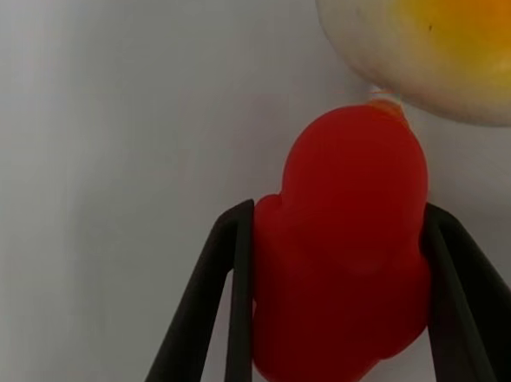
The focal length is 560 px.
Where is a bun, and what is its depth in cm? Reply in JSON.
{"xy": [485, 18], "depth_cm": 9.5}
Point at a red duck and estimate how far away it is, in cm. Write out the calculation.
Position in the image: (341, 248)
Edge pixels: (254, 249), (421, 249)
Apparent size = 421 - 254 = 167 px
Real size: about 3.0 cm
Depth = focal length * real size / apparent size = 560 * 3.0 / 167 = 10.1 cm
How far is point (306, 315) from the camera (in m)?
0.10
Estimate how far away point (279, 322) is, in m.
0.10
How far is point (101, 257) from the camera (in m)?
0.14
